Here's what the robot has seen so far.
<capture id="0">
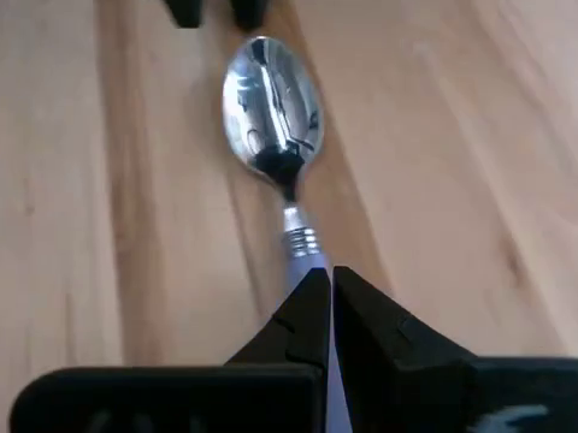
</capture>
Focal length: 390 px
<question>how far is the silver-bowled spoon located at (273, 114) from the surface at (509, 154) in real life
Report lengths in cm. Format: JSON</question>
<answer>{"value_cm": 8.6}</answer>
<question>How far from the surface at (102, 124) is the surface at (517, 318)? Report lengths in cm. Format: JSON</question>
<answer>{"value_cm": 16.5}</answer>
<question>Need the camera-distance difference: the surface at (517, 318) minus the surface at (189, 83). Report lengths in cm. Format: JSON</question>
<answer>{"value_cm": -4.1}</answer>
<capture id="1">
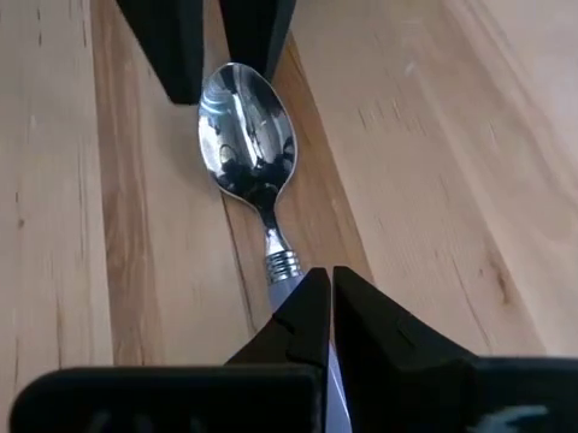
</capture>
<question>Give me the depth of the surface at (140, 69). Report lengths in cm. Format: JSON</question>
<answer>{"value_cm": 17.0}</answer>
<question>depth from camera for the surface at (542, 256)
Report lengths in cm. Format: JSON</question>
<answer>{"value_cm": 13.0}</answer>
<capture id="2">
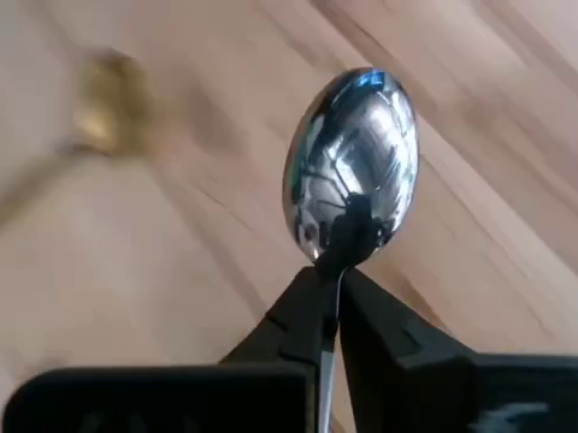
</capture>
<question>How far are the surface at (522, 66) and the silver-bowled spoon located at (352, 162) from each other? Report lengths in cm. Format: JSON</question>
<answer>{"value_cm": 9.8}</answer>
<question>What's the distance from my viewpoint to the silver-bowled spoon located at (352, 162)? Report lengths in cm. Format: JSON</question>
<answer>{"value_cm": 9.8}</answer>
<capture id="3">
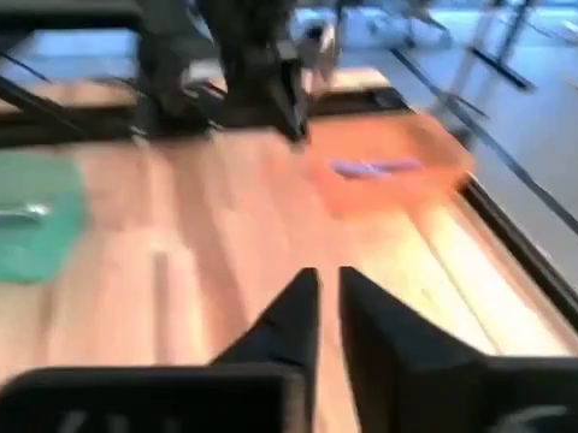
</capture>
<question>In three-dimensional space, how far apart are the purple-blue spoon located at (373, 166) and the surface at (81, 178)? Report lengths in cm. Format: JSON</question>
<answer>{"value_cm": 39.2}</answer>
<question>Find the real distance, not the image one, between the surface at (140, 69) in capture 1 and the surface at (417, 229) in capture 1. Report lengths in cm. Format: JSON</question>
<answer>{"value_cm": 13.3}</answer>
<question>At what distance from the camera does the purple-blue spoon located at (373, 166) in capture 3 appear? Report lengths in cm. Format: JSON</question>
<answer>{"value_cm": 55.8}</answer>
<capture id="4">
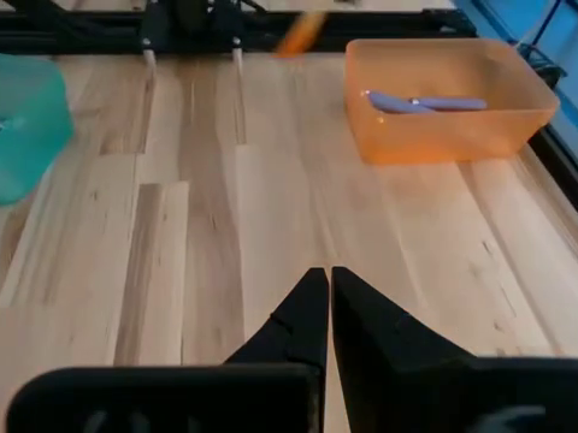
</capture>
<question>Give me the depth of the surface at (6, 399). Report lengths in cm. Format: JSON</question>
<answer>{"value_cm": 24.4}</answer>
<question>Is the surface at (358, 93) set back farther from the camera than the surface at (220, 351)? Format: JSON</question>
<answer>{"value": true}</answer>
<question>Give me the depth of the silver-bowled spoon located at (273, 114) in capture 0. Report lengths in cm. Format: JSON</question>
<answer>{"value_cm": 14.3}</answer>
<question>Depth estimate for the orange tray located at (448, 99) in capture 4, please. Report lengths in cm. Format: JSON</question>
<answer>{"value_cm": 44.9}</answer>
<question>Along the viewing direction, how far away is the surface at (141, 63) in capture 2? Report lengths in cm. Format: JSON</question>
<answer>{"value_cm": 17.0}</answer>
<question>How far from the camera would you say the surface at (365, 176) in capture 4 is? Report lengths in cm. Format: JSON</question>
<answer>{"value_cm": 38.1}</answer>
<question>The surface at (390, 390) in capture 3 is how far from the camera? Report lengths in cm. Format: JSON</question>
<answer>{"value_cm": 6.5}</answer>
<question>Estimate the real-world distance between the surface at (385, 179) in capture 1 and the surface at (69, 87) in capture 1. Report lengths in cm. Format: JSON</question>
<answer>{"value_cm": 13.9}</answer>
